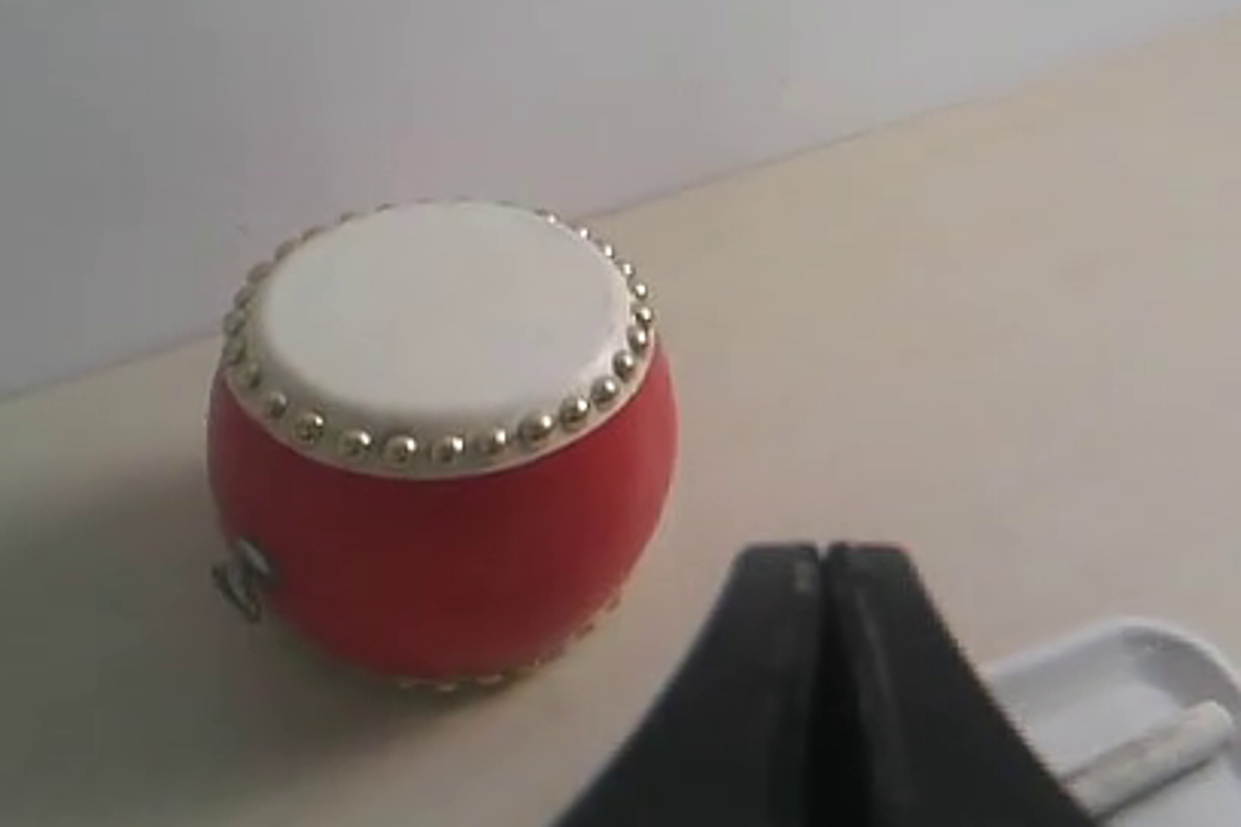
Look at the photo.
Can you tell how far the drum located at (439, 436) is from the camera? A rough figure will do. ~41 cm
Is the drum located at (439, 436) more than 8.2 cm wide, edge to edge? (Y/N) Y
